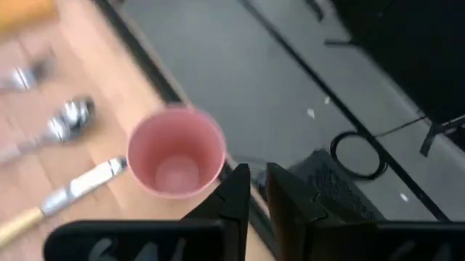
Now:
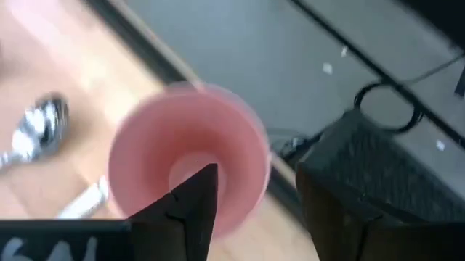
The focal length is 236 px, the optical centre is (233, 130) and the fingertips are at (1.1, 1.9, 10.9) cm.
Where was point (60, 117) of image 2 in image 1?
[90, 114]
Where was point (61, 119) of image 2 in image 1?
[91, 115]
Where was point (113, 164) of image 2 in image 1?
[130, 153]
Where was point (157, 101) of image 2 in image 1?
[159, 113]
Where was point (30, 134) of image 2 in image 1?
[64, 122]
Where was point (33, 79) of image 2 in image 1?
[71, 83]
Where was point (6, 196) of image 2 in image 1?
[35, 166]
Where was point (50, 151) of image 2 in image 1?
[73, 138]
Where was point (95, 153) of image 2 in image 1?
[105, 144]
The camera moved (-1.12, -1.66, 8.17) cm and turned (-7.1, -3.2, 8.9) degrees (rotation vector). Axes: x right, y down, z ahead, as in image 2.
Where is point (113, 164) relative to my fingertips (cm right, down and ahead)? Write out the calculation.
Match in image 1: (130, 153)
Lens distortion: small
Without the rotation = (130, 153) rotated by (7.1, 3.2, -8.9) degrees = (148, 138)
Disparity in x = 148 - 113 = 35 px
Pixels from centre = 148 - 233 = -85 px
Depth = (focal length × move right - pixels from centre × move ahead) / disparity = (236 × (-1.12) - (-85) × 8.17) / 35 = (-264.32 - (-694.45)) / 35 = 430.13 / 35 = 12.3 cm
Right of the camera = (x - centre x) × depth / focal length = (113 - 233) × 12.3 / 236 = -6.3 cm
Down from the camera = (y - centre y) × depth / focal length = (164 - 130) × 12.3 / 236 = 1.8 cm
From the fingertips = (right, down, depth) - fingertips = (-6.3, 1.8, 12.3) - (1.1, 1.9, 10.9) = (-7.4, -0.1, 1.4) cm
If I closed now, would that point be between the fingertips? no
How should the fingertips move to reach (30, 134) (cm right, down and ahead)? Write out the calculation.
Match in image 1: (64, 122)
Lens distortion: small
Without the rotation = (64, 122) rotated by (7.1, 3.2, -8.9) degrees = (81, 118)
Disparity in x = 81 - 30 = 51 px
Pixels from centre = 81 - 233 = -152 px
Depth = (focal length × move right - pixels from centre × move ahead) / disparity = (236 × (-1.12) - (-152) × 8.17) / 51 = (-264.32 - (-1241.84)) / 51 = 977.52 / 51 = 19.2 cm
Right of the camera ≈ -16.7 cm
Down from the camera ≈ 0.3 cm
From the fingertips = (right, down, depth) - fingertips = (-16.7, 0.3, 19.2) - (1.1, 1.9, 10.9) = (-17.8, -1.6, 8.3) cm
If I closed now, would that point be between the fingertips? no
